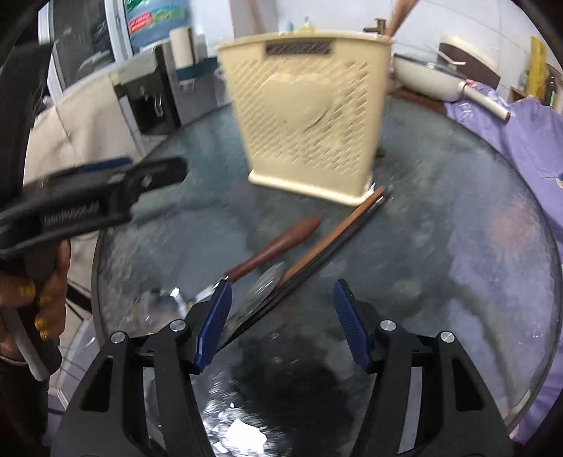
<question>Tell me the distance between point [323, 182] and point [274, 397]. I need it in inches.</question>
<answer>Roughly 7.4 inches.</answer>
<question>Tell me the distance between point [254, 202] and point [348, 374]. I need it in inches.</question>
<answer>Roughly 7.1 inches.</answer>
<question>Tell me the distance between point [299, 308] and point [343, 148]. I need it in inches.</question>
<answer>Roughly 5.2 inches.</answer>
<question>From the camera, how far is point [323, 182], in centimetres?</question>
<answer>Roughly 20.8 centimetres.</answer>
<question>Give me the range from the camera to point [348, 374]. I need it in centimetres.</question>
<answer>Roughly 11.3 centimetres.</answer>
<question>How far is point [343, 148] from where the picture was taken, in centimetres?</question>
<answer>Roughly 16.8 centimetres.</answer>
